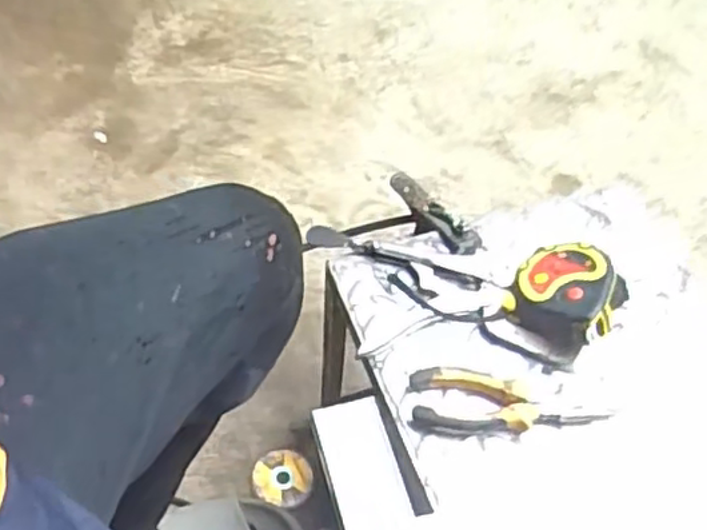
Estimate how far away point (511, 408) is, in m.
0.605
